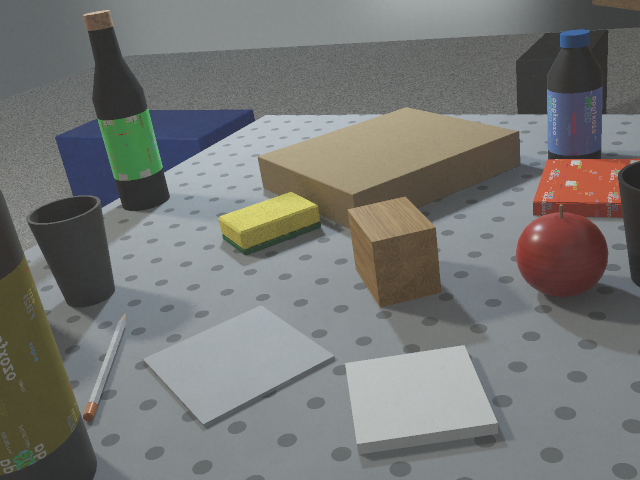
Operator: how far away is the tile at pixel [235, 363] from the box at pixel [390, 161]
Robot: approximately 33.2 cm
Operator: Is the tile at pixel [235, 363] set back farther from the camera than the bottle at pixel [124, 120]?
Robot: no
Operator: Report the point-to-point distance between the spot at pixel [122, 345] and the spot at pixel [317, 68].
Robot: approximately 430.0 cm
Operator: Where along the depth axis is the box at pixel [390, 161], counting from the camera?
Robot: approximately 78.0 cm
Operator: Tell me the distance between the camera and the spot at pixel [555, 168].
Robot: approximately 76.6 cm
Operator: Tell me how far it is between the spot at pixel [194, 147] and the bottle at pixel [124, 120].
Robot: approximately 165.8 cm
